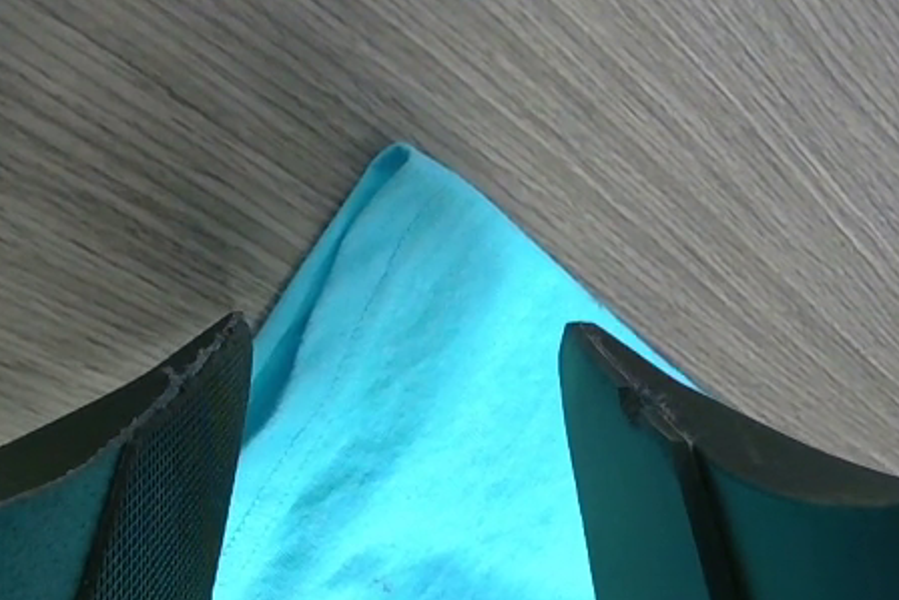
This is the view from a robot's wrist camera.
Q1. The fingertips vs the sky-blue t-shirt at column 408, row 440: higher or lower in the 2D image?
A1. higher

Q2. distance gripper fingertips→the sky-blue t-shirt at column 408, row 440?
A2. around 45 mm

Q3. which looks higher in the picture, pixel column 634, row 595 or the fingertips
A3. the fingertips

